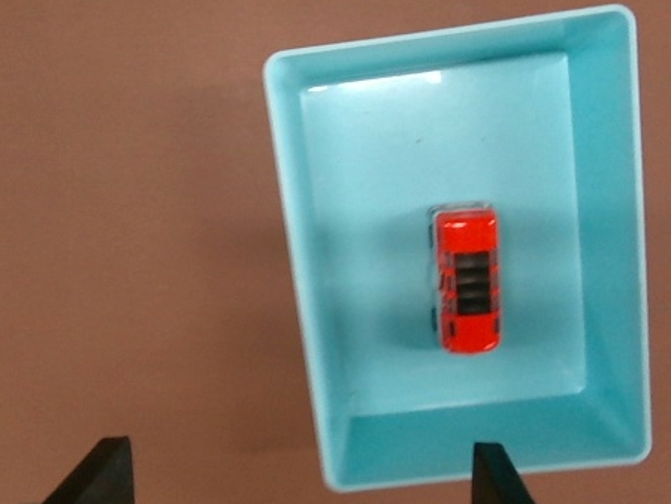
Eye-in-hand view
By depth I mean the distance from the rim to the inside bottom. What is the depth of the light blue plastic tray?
9.9 cm
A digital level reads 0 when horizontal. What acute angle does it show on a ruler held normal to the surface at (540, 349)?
89°
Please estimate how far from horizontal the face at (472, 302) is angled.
2°
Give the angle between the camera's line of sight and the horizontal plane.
79°
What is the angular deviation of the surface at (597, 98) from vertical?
4°
